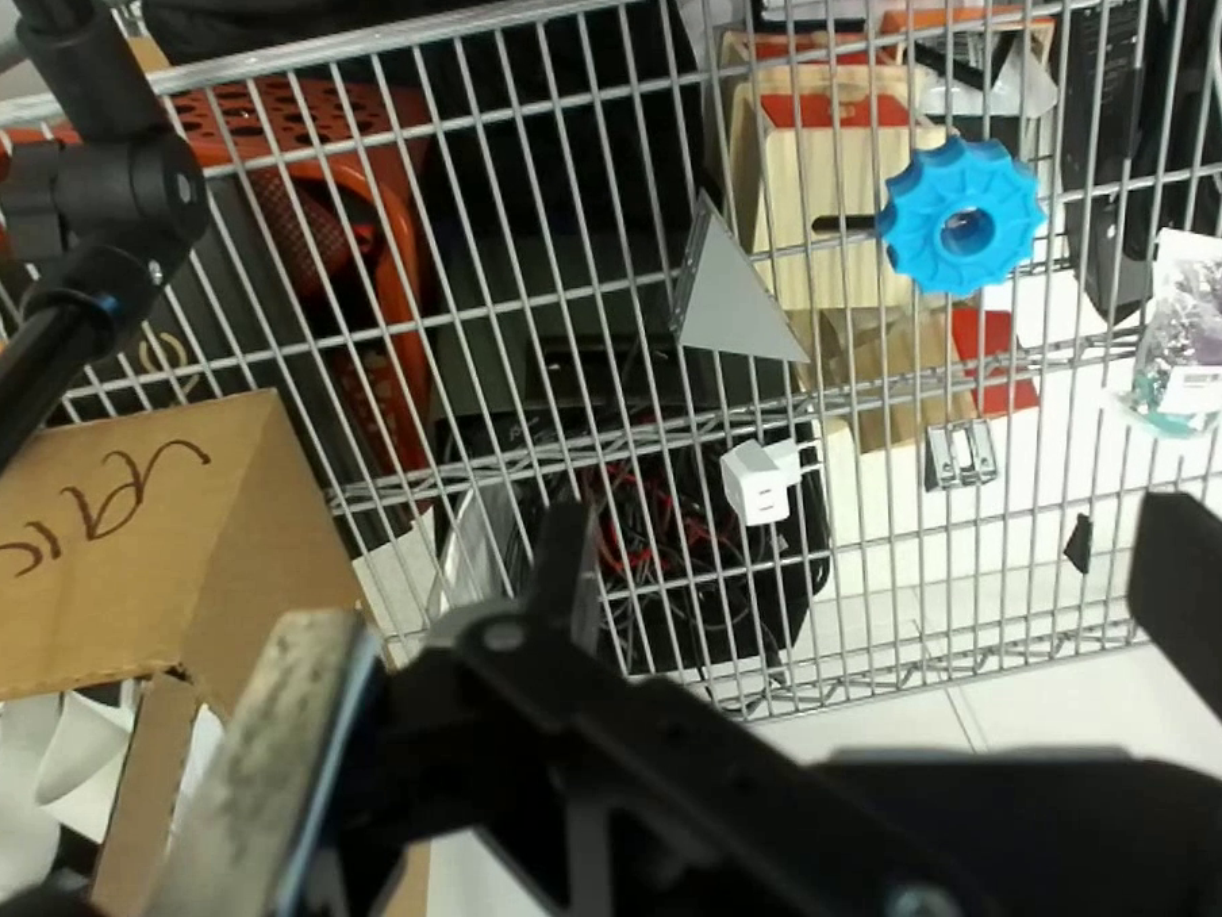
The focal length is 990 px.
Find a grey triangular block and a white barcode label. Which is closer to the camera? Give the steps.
Grey triangular block: pixel (727, 319), depth ≈ 52.6 cm
White barcode label: pixel (1196, 391), depth ≈ 61.2 cm
Compare the depths: 52.6 < 61.2
Answer: grey triangular block
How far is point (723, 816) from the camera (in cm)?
8.0
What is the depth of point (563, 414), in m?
0.709
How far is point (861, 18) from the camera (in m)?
0.500
